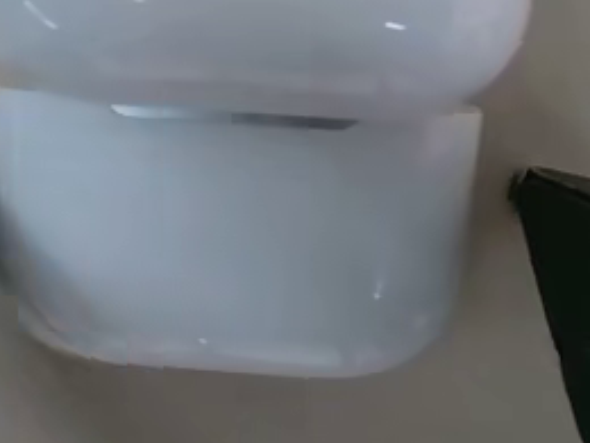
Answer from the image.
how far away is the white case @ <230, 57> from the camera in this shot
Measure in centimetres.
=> 7.4 centimetres
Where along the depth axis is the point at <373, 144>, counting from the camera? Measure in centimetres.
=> 8.6 centimetres
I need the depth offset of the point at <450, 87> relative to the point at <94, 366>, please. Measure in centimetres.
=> -2.0 centimetres
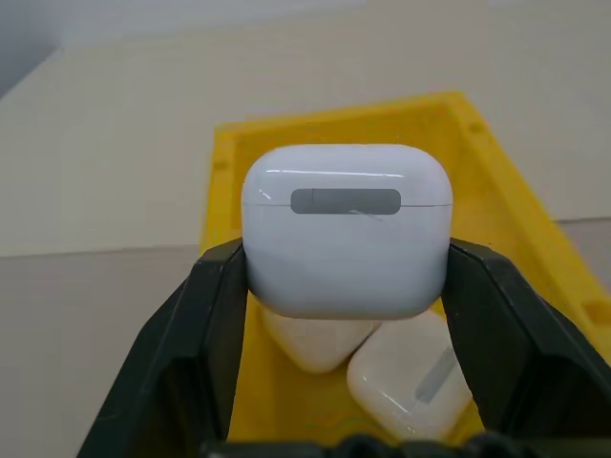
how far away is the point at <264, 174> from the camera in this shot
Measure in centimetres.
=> 8.7 centimetres
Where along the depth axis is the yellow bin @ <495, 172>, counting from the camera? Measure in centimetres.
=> 13.5 centimetres
